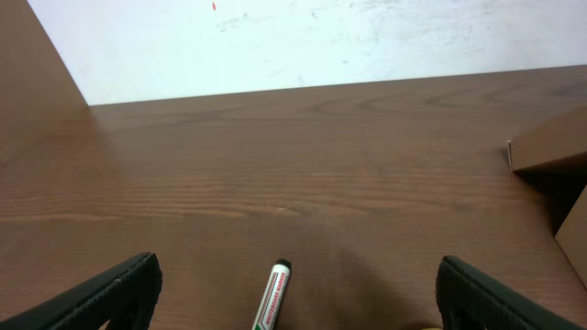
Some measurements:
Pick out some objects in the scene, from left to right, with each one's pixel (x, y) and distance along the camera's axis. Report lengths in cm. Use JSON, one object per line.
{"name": "brown cardboard box", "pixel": [38, 93], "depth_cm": 56.6}
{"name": "white marker", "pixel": [274, 291], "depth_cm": 24.6}
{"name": "brown cardboard box", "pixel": [559, 144], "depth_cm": 25.6}

